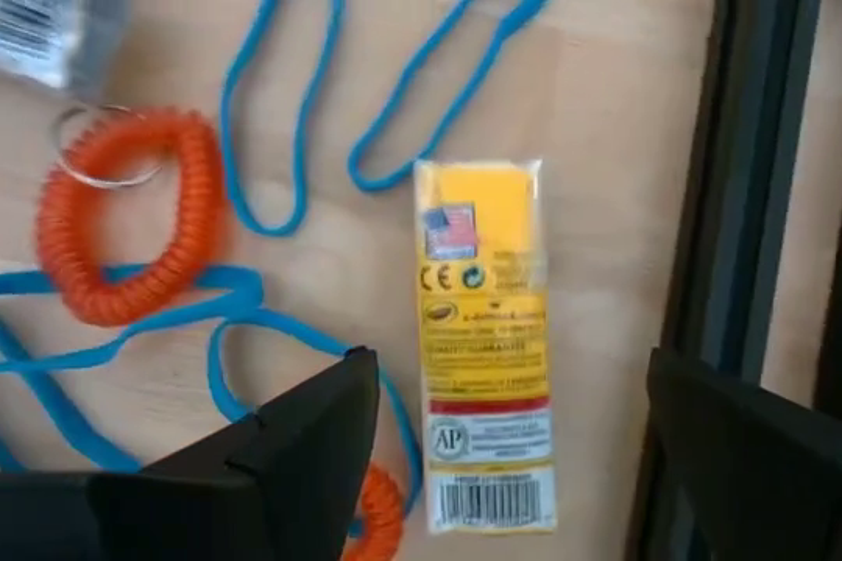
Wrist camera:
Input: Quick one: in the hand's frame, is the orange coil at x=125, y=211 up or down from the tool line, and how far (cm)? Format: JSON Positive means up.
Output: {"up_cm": 2.7}
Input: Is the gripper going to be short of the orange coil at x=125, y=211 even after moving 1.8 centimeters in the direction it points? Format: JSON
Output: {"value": true}
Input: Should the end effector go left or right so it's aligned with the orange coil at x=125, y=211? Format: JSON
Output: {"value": "left"}
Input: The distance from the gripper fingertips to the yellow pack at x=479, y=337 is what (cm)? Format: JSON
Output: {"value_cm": 1.7}
